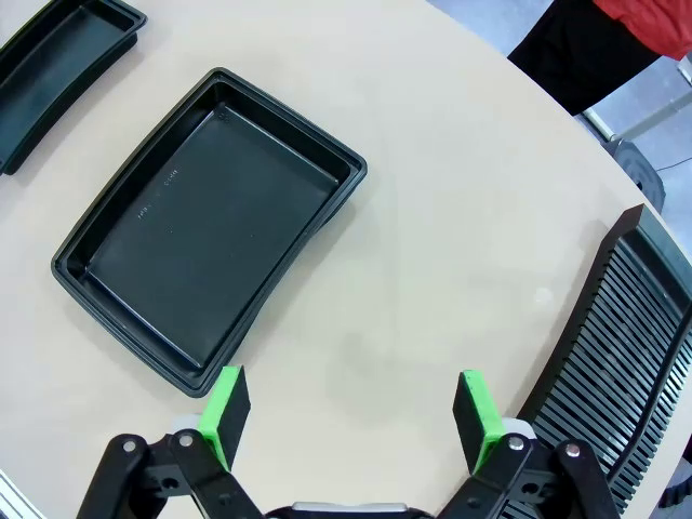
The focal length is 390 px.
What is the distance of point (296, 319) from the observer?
258 mm

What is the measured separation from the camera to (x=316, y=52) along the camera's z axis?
0.29 m

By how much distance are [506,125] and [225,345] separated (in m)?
0.29

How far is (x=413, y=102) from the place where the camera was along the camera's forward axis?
0.983ft

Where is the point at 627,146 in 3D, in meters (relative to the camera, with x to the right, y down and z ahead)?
(0.958, -0.421, 1.019)

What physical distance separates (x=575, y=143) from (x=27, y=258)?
50.4 cm

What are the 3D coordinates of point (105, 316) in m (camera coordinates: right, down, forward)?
(-0.152, 0.029, 0.210)

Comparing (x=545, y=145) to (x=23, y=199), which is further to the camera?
(x=545, y=145)

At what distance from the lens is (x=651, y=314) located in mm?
287

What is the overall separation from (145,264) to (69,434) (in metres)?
0.14

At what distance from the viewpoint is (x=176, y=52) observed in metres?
0.28

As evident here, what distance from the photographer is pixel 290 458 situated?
0.24 meters

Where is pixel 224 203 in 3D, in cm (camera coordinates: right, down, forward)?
(-8.6, -4.7, 26.3)

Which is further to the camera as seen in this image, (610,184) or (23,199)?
(610,184)

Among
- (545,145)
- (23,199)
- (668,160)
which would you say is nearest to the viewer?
(23,199)

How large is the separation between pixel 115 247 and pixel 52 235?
0.06 m

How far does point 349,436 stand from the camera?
0.25 meters

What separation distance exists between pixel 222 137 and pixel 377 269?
152mm

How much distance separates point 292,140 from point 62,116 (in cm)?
21.1

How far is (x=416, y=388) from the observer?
0.865 feet

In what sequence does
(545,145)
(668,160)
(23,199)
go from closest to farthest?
(23,199) < (545,145) < (668,160)

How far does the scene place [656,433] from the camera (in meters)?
0.27

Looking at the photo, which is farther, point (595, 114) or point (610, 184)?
point (595, 114)
